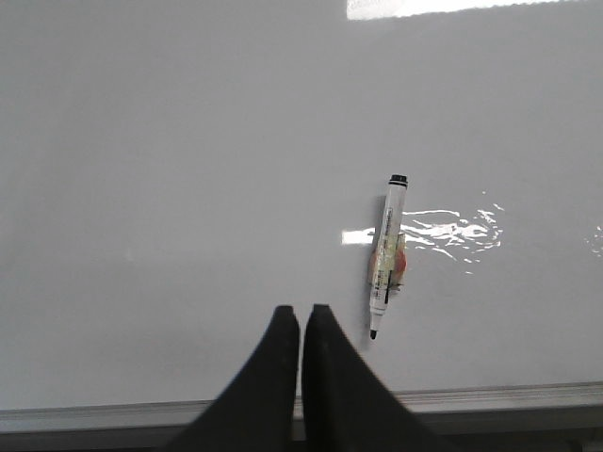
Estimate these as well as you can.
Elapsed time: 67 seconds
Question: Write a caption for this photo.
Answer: A marker rests against a pale, glossy board in front of a dark gripper.

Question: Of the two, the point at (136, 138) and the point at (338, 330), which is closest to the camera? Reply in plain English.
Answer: The point at (338, 330).

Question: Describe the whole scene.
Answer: A pale grey, shiny board fills most of the view, with a marker-like object on it right of centre and a reddish patch behind the object. Bright reflections show to its right, and a dark gripper reaches in from the bottom edge.

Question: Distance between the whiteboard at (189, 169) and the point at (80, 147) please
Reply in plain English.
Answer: Looks like 4.0 inches.

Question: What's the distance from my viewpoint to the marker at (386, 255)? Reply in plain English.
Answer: Maybe 14.9 inches.

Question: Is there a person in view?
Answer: No, nobody is visible.

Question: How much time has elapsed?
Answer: 67 seconds

